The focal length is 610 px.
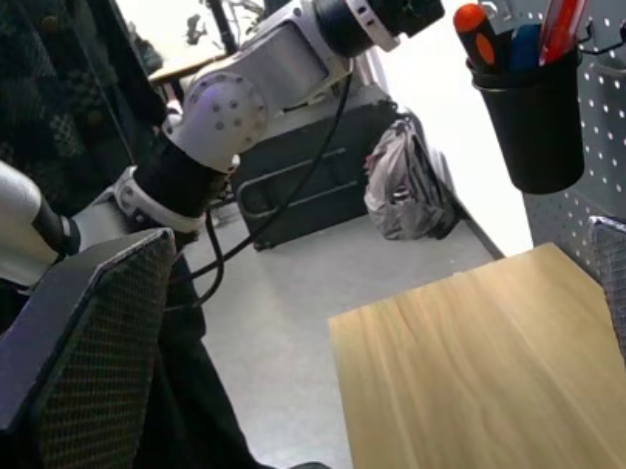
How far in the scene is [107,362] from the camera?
0.076 m

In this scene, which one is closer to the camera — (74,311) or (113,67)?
(74,311)

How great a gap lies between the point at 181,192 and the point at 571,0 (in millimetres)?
290

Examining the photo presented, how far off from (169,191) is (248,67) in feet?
0.338

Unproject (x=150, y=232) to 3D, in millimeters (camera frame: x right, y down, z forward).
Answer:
(-27, 0, 101)

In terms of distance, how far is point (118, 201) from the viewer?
0.456 meters

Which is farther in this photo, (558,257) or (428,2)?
(558,257)

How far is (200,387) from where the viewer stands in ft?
3.444

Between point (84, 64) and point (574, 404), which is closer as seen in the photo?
point (574, 404)

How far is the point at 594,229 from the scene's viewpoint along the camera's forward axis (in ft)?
0.337

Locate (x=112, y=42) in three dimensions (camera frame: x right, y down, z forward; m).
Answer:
(-0.270, -0.259, 0.814)

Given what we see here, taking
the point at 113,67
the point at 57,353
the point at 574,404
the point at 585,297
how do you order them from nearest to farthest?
the point at 57,353 < the point at 574,404 < the point at 585,297 < the point at 113,67

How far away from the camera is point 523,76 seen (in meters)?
0.415

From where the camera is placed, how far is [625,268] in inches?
3.61

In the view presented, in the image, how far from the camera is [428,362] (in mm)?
621

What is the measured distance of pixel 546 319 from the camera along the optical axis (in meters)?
0.616

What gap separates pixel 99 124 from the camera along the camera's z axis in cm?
68.7

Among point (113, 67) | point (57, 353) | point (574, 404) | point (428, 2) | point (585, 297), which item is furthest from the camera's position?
point (113, 67)

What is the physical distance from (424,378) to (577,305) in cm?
17.4

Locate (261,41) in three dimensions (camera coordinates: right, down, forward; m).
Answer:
(-0.034, -0.130, 0.405)

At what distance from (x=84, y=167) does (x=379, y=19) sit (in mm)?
403

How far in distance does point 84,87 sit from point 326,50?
37.6cm
